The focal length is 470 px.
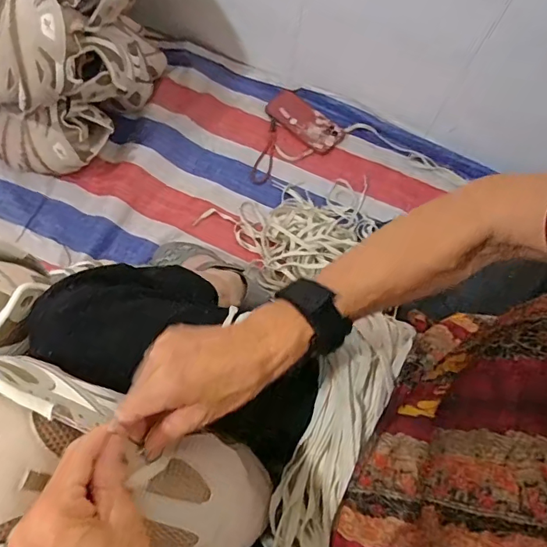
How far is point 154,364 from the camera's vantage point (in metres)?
0.304

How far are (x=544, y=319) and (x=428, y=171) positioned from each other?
72.2 cm

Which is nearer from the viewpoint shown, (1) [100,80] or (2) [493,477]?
(2) [493,477]

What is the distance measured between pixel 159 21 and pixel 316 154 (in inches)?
16.88

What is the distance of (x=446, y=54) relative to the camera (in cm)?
86.5

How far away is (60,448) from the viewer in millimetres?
299

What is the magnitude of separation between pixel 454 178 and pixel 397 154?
0.116m

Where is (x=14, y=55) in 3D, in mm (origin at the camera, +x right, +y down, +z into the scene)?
(-354, -299, 599)

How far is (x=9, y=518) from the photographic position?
0.901ft

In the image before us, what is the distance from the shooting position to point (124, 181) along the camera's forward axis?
822 millimetres

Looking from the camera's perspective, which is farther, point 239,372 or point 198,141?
point 198,141

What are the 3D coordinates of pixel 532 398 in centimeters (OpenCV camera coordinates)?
(13.0, 6.2, 24.9)

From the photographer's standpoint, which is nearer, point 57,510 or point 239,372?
point 57,510

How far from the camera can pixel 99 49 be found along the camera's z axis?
716mm

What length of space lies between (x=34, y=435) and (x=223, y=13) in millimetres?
849

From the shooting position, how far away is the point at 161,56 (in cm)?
89.7

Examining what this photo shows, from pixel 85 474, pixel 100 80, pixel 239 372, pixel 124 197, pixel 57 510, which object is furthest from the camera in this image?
pixel 124 197

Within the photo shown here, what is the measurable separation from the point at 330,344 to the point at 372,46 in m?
0.730

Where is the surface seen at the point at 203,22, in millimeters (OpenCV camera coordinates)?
(-141, -506, 903)

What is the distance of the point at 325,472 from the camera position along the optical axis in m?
0.389

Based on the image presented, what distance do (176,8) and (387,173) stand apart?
0.526 meters

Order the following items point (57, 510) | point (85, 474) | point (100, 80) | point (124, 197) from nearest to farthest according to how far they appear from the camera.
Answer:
point (57, 510) → point (85, 474) → point (100, 80) → point (124, 197)

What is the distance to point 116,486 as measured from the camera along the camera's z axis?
0.890 feet
